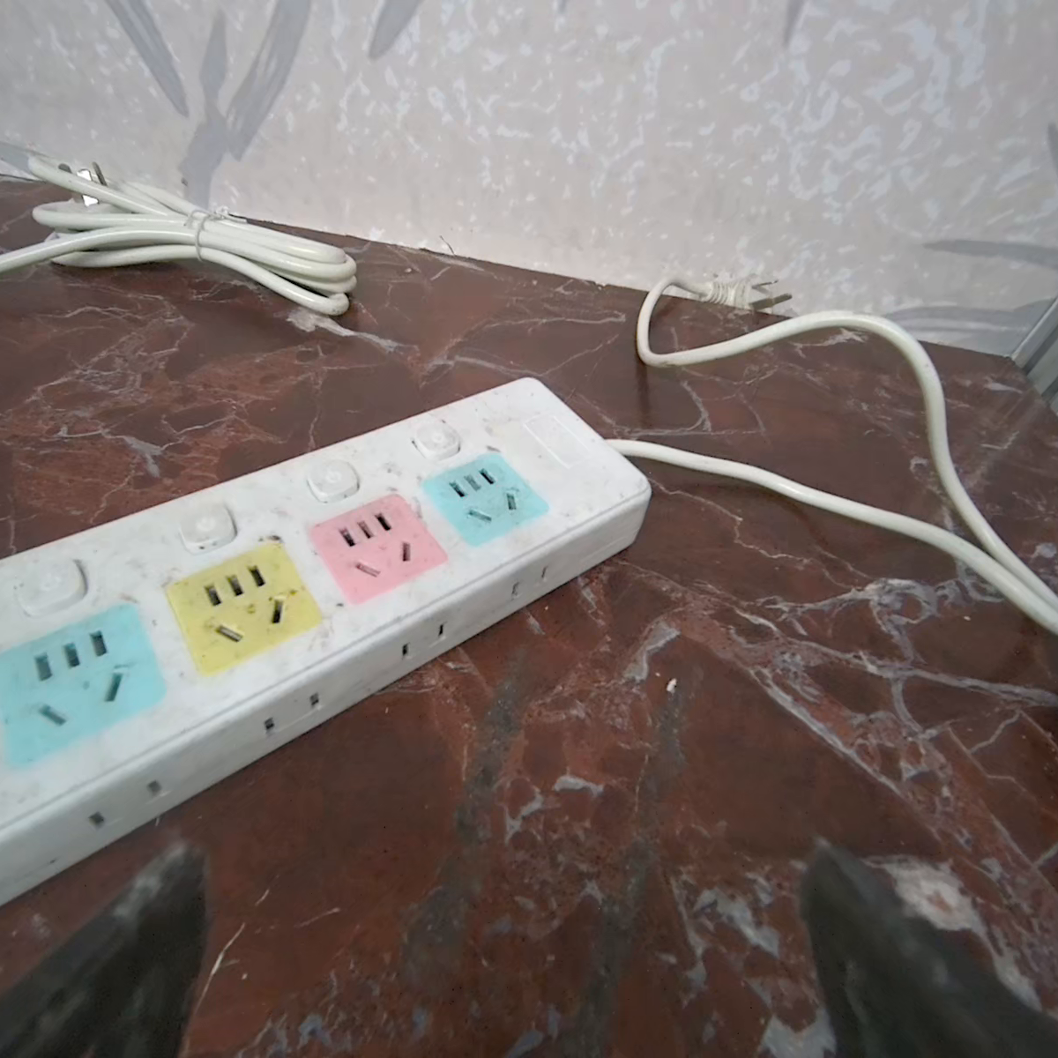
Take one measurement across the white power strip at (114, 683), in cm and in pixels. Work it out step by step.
Real size ~ 8.2 cm
Edges: (39, 548), (179, 801)
Size in pixels = sqrt((179 - 39)**2 + (801 - 548)**2) = 289 px
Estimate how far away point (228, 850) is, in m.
0.155
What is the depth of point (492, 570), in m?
0.192
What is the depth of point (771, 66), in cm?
34.2
